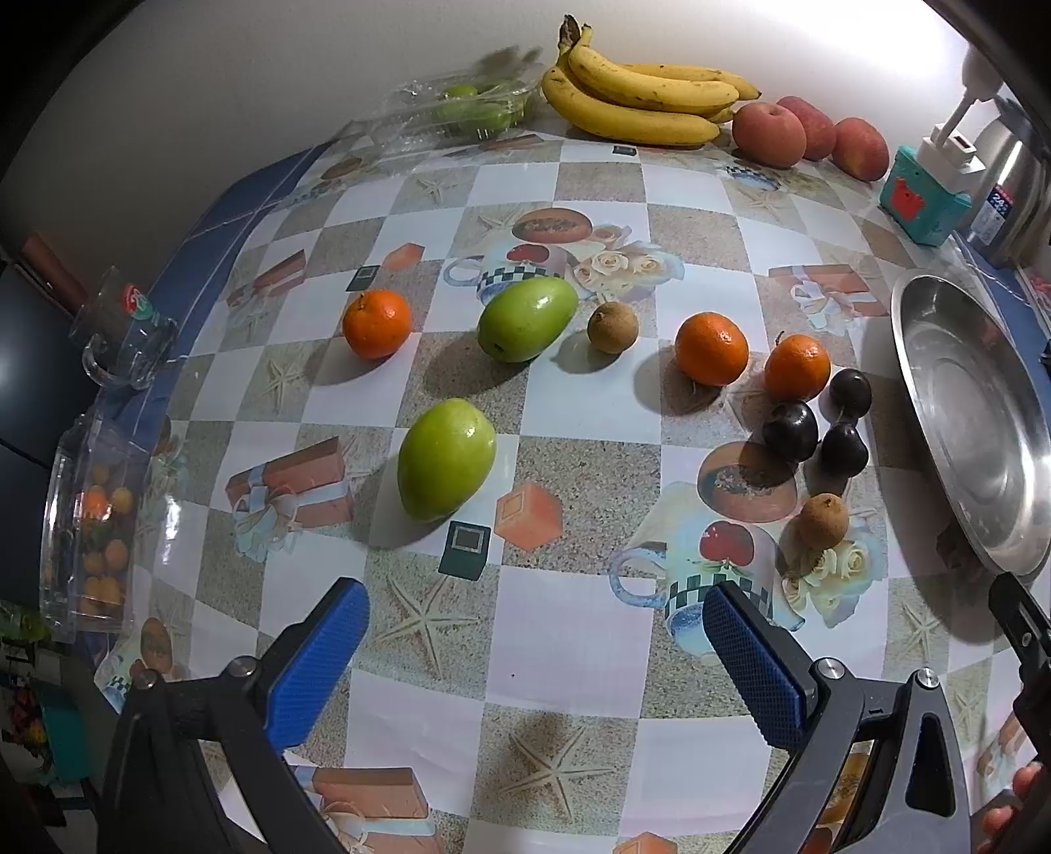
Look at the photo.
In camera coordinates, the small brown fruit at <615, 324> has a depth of eighteen centimetres.
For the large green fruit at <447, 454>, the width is five centimetres.
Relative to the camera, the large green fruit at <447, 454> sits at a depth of fifteen centimetres.
